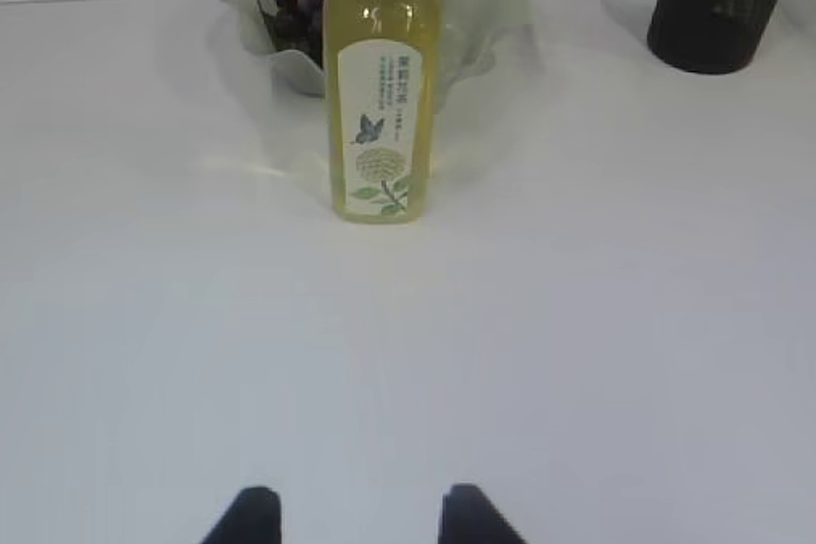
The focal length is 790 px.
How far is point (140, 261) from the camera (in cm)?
48.1
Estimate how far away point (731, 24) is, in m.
0.560
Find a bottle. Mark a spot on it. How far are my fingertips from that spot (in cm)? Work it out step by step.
Where the fingertips would meet: at (357, 540), depth ≈ 12.0 cm
Bottle: at (380, 13), depth ≈ 39.4 cm
Ahead = object depth - fingertip depth = 39.4 - 12.0 = 27.4 cm
Right of the fingertips ≈ 1.6 cm
Down from the fingertips ≈ -19.0 cm
Straight-line distance = √(ahead² + right² + down²) = √(27.4² + 1.6² + (-19.0)²) = 33.4 cm
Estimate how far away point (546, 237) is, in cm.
48.8
